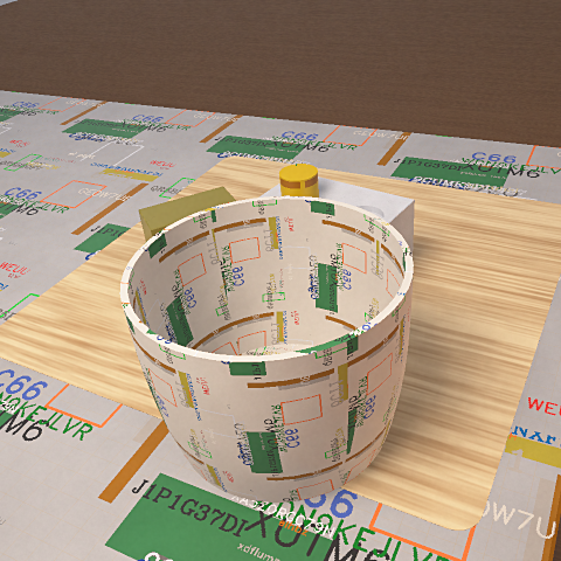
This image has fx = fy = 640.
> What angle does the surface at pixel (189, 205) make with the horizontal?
Roughly 0°.
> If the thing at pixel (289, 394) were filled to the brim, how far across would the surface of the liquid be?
Roughly 150 mm.
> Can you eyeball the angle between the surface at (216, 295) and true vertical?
Roughly 5°.
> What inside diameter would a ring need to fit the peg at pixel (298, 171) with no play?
Roughly 31 mm.
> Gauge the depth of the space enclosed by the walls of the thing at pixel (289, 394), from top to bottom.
Roughly 113 mm.
